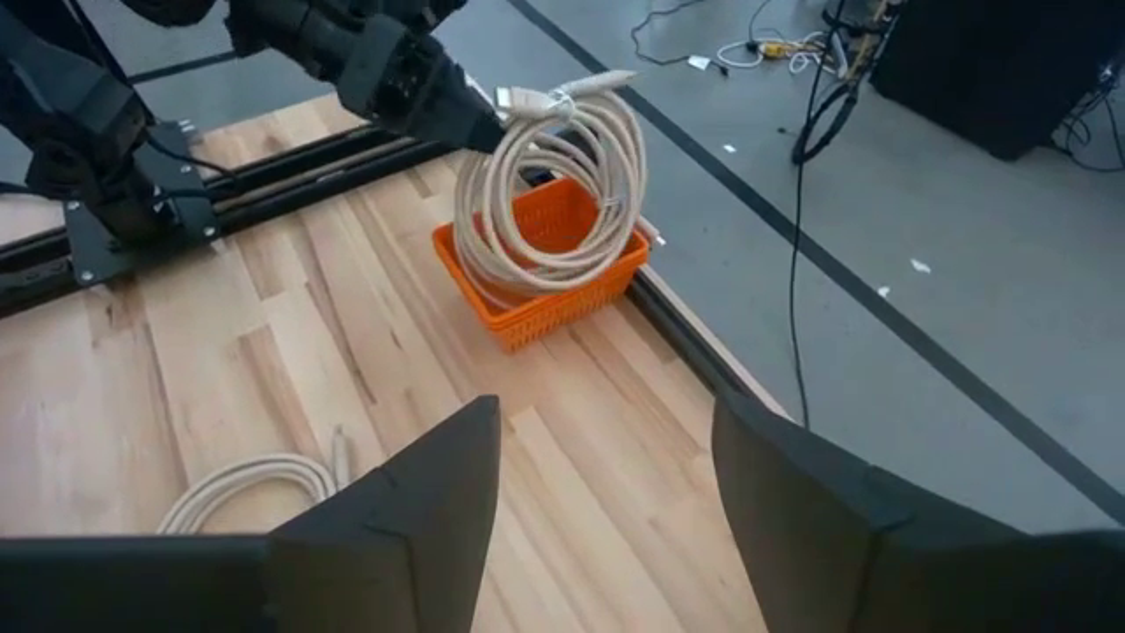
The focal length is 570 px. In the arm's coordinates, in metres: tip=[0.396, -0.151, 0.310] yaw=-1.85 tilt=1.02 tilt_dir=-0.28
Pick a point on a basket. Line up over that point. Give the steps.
Basket: at (563, 310)
Spot straight below the gripper: below the picture
Offset right in the picture ~ -0.008 m
Offset up in the picture ~ 0.252 m
Picture right, in the arm's axes = (cos(yaw), sin(yaw)) = (cos(-1.85), sin(-1.85)) = (-0.276, -0.961)
Picture up, in the arm's axes = (-sin(yaw), cos(yaw)) = (0.961, -0.276)
Move = offset right * picture right + offset up * picture up = -0.008 * (-0.276, -0.961) + 0.252 * (0.961, -0.276) = (0.244, -0.062) m
New position = tip + move = (0.396, -0.151) + (0.244, -0.062) = (0.640, -0.213) m
Distance to move = sqrt(0.244**2 + (-0.062)**2) = 0.252 m
Lined up already (within 0.02 m)? 0.252 >= 0.02, so no
